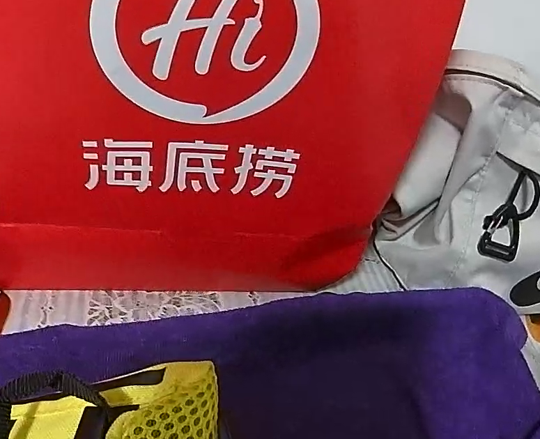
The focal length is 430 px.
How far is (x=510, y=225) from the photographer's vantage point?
0.867 ft

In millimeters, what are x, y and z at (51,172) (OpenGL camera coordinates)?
(-94, 24, -172)

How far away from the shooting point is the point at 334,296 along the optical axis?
22.8cm

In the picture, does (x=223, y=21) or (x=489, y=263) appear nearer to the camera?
(x=223, y=21)

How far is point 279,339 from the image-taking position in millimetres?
212

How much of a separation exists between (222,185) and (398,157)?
0.300 ft

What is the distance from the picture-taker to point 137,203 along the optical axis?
0.634 feet

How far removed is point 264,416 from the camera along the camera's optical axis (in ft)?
0.646

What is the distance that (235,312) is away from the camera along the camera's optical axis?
20.1 cm

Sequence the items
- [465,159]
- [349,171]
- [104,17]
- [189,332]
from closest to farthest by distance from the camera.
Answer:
[104,17], [189,332], [349,171], [465,159]

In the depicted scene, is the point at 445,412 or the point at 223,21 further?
the point at 445,412

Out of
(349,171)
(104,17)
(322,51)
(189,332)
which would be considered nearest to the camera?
(104,17)

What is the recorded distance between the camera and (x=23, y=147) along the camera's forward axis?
0.524 feet

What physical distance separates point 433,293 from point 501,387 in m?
0.081

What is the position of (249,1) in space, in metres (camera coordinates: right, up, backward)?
(-0.003, 0.081, -0.145)

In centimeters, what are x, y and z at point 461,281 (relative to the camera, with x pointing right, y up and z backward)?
(13.6, -3.5, -27.8)

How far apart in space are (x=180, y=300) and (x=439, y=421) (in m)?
0.174

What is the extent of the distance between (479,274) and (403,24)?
0.599ft

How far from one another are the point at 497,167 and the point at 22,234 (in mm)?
287

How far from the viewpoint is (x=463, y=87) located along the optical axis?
0.767 feet

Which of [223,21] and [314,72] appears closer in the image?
[223,21]

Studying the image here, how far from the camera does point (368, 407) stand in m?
0.219

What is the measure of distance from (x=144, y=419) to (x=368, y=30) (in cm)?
16.3
